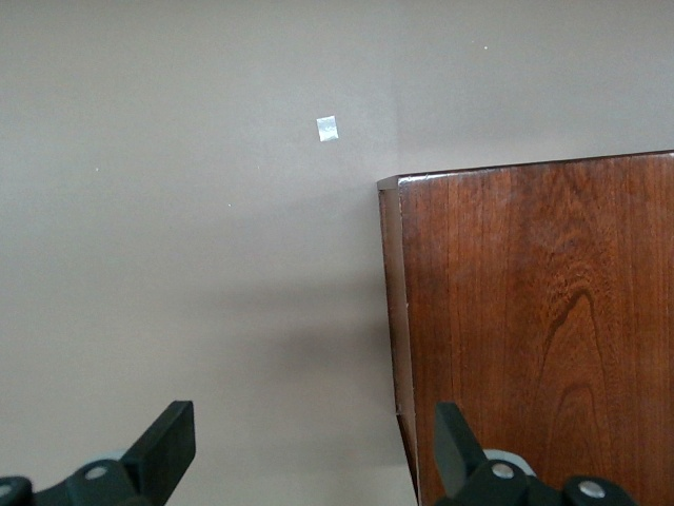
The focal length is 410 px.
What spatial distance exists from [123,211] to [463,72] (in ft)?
1.595

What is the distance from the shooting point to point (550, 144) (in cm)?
53.8

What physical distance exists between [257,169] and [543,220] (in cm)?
35.5

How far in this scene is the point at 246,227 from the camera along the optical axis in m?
0.553

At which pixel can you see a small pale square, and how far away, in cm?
(326, 129), 53.4 cm

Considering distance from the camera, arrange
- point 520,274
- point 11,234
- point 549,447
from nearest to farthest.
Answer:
point 520,274, point 549,447, point 11,234

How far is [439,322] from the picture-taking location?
35.8 cm

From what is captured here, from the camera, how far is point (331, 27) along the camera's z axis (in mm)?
514

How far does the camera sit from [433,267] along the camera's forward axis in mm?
351

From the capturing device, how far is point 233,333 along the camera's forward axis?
57.6cm

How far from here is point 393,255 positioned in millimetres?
432

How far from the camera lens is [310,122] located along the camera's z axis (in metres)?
0.532

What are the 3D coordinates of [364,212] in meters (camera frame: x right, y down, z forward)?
(0.033, -0.061, 0.551)

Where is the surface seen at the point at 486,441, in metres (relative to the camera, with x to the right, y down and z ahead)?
(0.135, 0.170, 0.376)

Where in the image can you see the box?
[537,327]

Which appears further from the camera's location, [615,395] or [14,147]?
[14,147]

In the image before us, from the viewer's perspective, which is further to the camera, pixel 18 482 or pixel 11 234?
pixel 11 234

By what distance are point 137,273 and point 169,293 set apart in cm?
5.1

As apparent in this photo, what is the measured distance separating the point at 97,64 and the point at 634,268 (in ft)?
2.119
